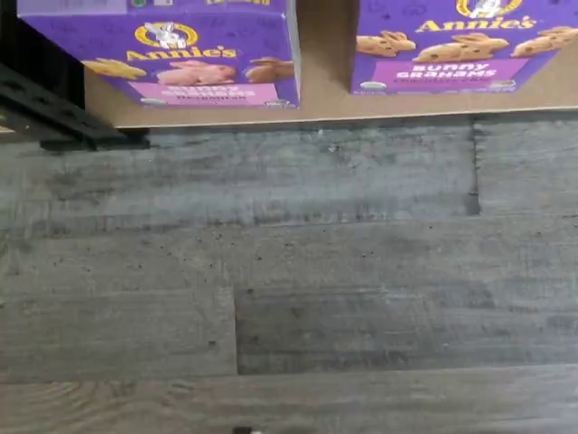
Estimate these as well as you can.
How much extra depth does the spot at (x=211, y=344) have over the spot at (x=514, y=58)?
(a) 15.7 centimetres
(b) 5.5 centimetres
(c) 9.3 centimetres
a
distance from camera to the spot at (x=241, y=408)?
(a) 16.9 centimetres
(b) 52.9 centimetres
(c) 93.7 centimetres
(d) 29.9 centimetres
b
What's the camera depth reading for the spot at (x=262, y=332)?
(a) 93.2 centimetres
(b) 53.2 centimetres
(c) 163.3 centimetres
b
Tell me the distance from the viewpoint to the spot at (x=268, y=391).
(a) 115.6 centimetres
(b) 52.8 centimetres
b
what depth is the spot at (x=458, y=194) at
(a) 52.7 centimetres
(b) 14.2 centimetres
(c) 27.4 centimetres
a
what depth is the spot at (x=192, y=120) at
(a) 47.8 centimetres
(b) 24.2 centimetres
a
